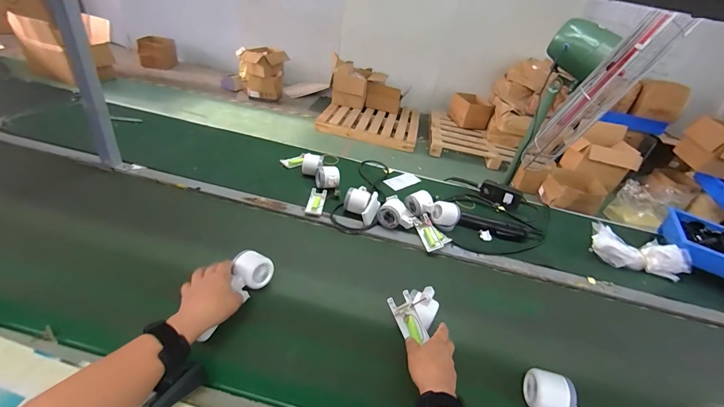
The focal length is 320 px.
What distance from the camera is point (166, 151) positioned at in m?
0.907

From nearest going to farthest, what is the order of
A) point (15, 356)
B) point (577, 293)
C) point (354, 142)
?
point (15, 356)
point (577, 293)
point (354, 142)

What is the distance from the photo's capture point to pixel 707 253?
2.595ft

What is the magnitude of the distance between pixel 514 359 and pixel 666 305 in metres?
0.458

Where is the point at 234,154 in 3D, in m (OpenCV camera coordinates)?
(-0.382, -0.148, 0.967)

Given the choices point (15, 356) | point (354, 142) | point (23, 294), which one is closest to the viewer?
point (15, 356)

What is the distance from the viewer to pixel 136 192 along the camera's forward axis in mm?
766

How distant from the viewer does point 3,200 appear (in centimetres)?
68.3

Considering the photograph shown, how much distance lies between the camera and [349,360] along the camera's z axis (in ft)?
1.708

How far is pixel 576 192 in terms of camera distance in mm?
2278

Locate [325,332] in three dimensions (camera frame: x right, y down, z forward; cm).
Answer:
(-6.3, 22.4, 55.8)

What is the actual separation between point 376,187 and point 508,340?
0.517 metres

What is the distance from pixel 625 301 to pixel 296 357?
2.395 ft

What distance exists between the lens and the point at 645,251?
81.0 cm

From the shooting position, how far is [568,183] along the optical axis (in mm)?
2457

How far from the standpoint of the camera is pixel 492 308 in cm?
65.3

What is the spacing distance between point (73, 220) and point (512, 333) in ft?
3.004

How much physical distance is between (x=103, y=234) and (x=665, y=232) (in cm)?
145.2

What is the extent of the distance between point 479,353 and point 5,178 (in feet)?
3.561

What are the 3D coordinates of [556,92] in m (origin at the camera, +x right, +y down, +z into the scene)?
(0.675, -0.385, 1.122)

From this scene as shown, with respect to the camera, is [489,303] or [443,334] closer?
[443,334]

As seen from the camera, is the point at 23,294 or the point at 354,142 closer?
the point at 23,294

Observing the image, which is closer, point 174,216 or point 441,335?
point 441,335
